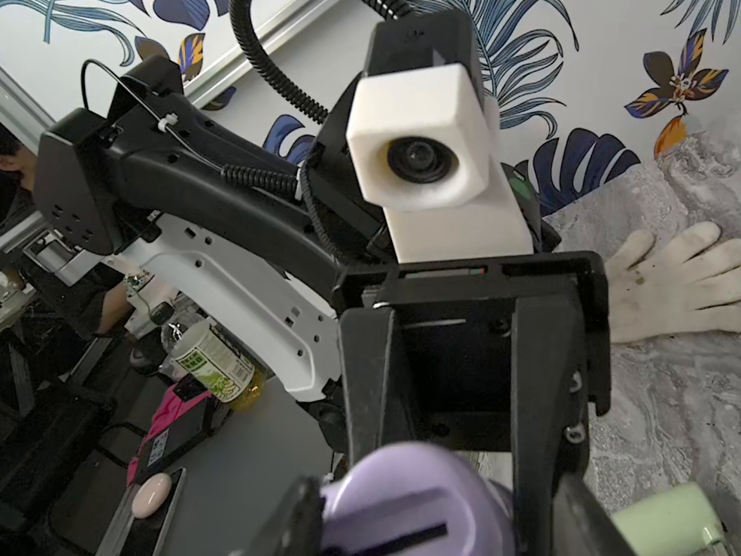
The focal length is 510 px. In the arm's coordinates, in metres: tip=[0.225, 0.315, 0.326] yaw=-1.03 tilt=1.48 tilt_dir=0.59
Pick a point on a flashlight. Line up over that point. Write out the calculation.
Flashlight: pixel (405, 551)
Going straight down, the gripper lands at: (449, 513)
Gap right in the picture ≈ -0.010 m
Gap up in the picture ≈ -0.003 m
Picture right, in the arm's axes = (cos(yaw), sin(yaw)) = (cos(-1.03), sin(-1.03)) = (0.515, -0.857)
Picture up, in the arm's axes = (-sin(yaw), cos(yaw)) = (0.857, 0.515)
Move = gap right * picture right + gap up * picture up = -0.010 * (0.515, -0.857) + (-0.003) * (0.857, 0.515) = (-0.008, 0.007) m
Target = tip + move = (0.225, 0.315) + (-0.008, 0.007) = (0.217, 0.322) m
Length of the move = sqrt((-0.008)^2 + 0.007^2) = 0.011 m
Lined up before moving (within 0.02 m)? 0.011 < 0.02, so yes
